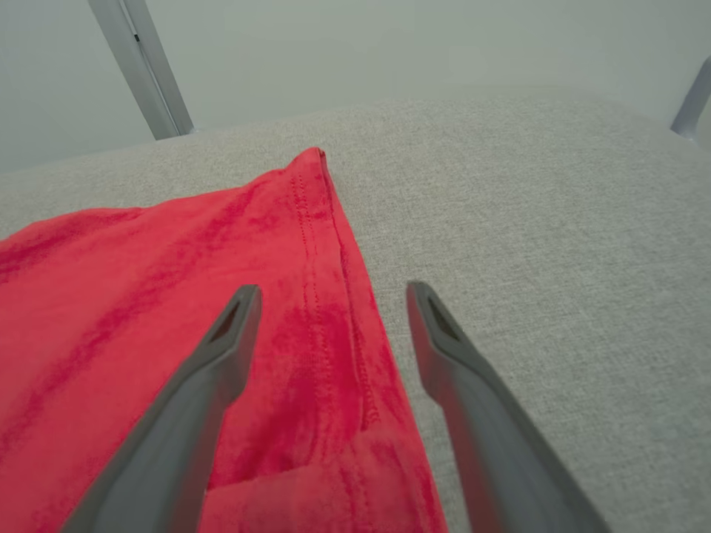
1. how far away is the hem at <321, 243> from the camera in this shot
7.1 inches, roughly.
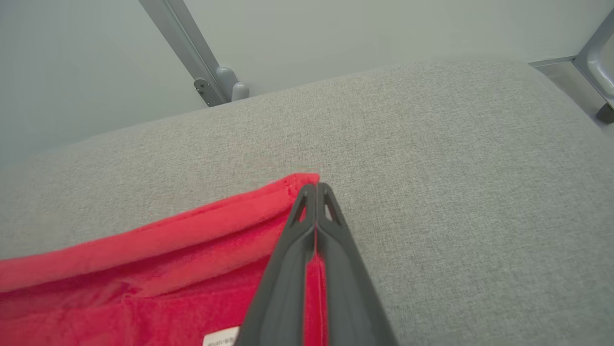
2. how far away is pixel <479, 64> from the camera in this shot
10.8 inches, roughly.
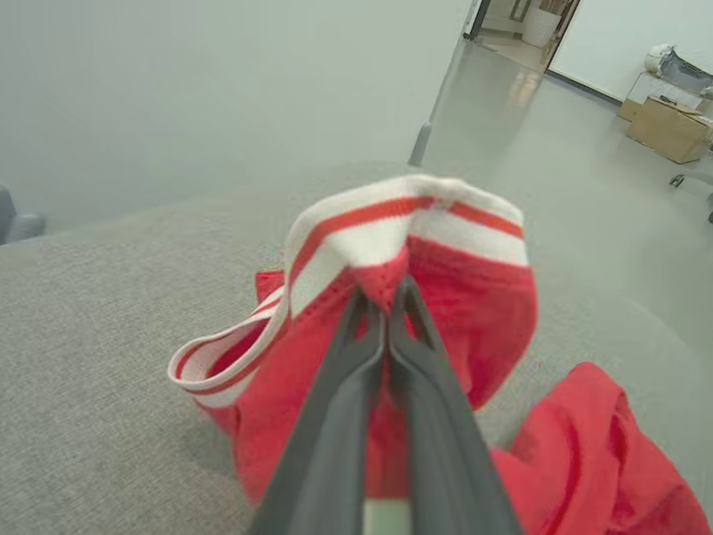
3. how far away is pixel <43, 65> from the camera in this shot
20.0 inches, roughly.
